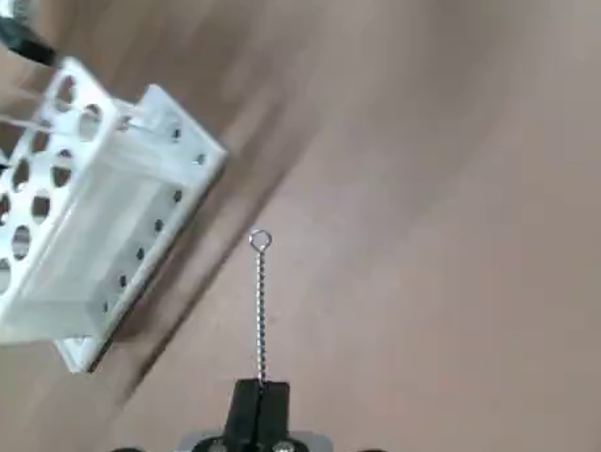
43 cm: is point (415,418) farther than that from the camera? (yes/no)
no
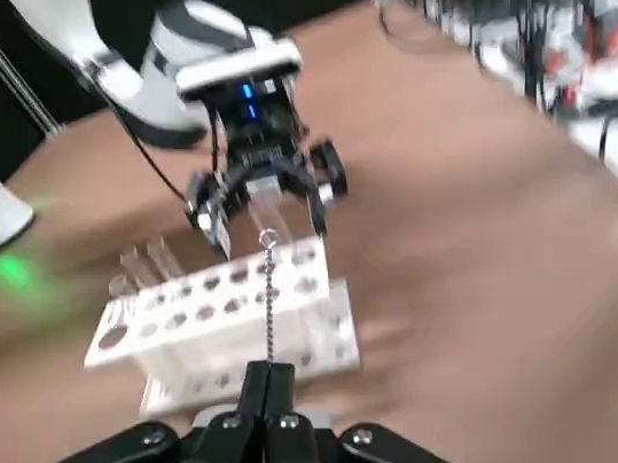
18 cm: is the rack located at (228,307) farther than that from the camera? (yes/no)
yes
